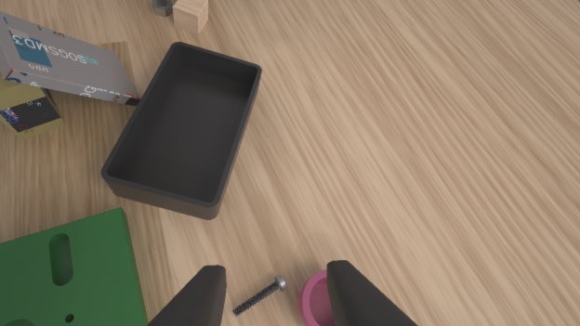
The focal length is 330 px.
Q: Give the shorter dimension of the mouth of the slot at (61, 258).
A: about 1.2 cm
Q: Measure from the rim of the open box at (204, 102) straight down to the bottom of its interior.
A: about 2.8 cm
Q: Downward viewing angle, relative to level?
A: about 62°
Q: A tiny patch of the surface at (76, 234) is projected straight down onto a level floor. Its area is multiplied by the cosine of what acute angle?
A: about 0°
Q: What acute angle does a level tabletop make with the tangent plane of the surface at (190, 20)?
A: about 90°
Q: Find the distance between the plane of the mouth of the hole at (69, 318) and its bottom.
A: about 0.9 cm
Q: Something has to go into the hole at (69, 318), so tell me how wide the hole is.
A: about 0.5 cm
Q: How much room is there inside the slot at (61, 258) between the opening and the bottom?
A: about 0.8 cm
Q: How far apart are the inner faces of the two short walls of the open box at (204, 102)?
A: about 13.3 cm
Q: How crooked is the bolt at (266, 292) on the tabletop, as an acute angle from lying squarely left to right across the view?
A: about 32°
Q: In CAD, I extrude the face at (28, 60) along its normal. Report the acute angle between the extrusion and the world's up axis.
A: about 47°
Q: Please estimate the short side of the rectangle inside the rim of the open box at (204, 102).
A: about 7.7 cm
